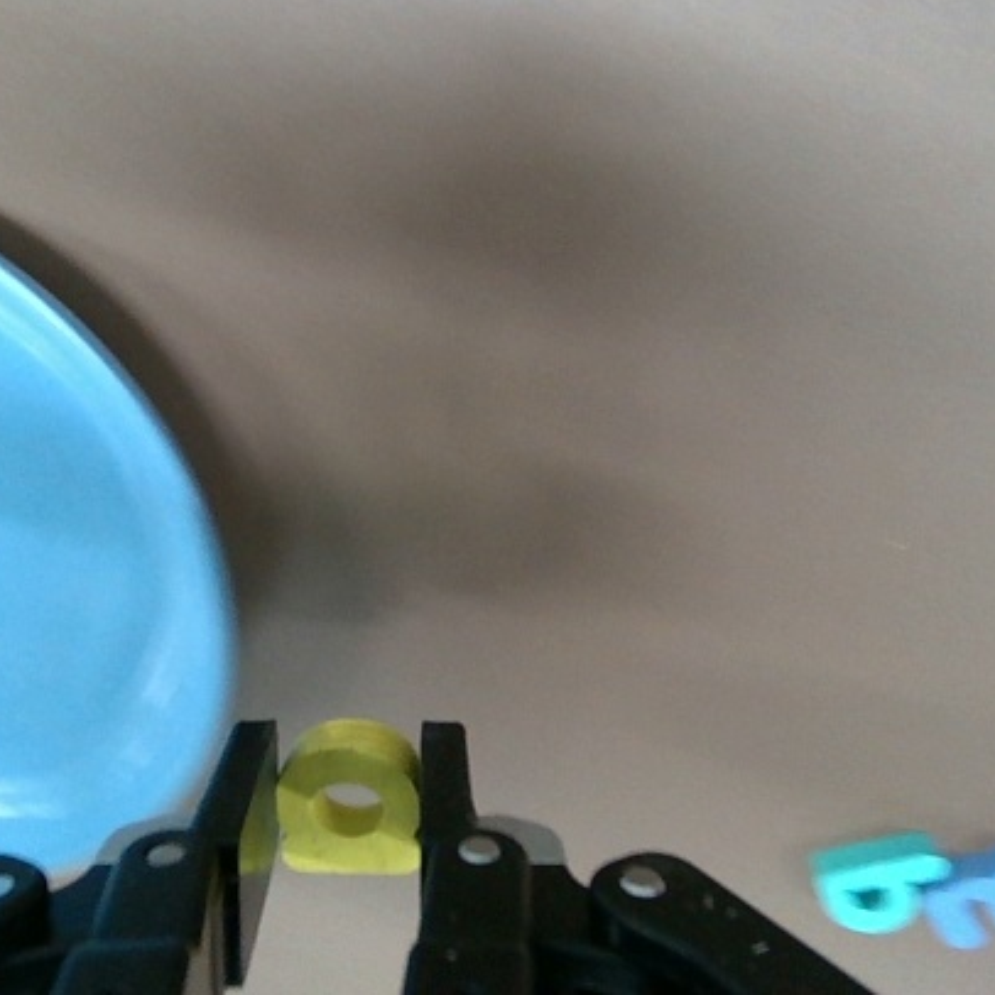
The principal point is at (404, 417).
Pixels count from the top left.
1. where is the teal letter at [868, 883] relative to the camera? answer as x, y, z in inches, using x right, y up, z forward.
(4.8, -4.8, 9.7)
